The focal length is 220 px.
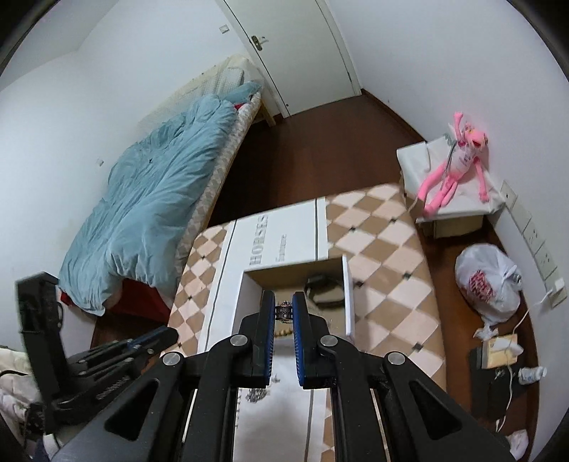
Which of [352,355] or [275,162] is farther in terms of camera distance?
[275,162]

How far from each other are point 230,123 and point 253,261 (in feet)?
3.44

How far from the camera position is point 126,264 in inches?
20.32

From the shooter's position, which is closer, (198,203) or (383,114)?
(198,203)

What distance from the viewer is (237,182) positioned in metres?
1.68

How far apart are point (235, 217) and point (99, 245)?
0.88m

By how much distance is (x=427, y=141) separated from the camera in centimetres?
98.2

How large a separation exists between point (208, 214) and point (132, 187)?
88.8 centimetres

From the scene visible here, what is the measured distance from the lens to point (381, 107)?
5.056 feet

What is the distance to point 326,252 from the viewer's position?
0.41 m

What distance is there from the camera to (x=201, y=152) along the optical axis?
0.85m

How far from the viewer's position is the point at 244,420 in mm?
272

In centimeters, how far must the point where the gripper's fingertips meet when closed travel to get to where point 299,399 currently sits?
24.8

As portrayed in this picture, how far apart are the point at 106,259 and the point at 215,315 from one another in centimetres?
43.8

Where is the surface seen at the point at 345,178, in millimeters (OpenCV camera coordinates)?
(366, -369, 1212)

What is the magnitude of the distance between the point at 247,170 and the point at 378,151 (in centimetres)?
104.2

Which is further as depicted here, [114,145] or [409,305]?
[114,145]

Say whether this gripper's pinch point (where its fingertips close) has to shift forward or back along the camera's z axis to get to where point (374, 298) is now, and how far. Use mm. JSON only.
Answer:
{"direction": "forward", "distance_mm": 193}

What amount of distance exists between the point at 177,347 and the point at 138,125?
2.85 meters

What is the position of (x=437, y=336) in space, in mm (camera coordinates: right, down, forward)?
(226, 138, 239)

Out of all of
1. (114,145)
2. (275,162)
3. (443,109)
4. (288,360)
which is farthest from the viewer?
(114,145)

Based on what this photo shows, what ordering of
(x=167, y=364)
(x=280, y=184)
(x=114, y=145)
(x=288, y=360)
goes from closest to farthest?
(x=167, y=364), (x=288, y=360), (x=280, y=184), (x=114, y=145)

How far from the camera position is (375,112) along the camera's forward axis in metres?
1.58

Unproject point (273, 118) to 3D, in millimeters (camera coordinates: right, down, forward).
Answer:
(-104, -1404, 2209)

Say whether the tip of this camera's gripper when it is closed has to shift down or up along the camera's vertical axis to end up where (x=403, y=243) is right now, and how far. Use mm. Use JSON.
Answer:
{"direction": "up", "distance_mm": 33}

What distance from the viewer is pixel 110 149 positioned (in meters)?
1.76

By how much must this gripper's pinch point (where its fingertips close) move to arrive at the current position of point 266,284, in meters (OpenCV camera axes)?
(-0.032, 0.044, 0.278)
